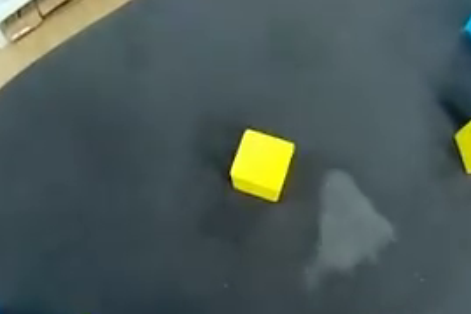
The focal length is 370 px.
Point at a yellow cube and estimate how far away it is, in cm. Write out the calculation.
Location: (263, 160)
Edge pixels: (235, 156), (286, 173)
Size in pixels = √((286 - 235)² + (173 - 156)²) = 54 px
True size ≈ 3.1 cm
Distance = focal length × true size / size in pixels = 370 × 3.1 / 54 = 21.2 cm
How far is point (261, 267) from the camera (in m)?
0.224
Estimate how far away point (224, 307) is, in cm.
21.9
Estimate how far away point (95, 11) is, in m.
1.214
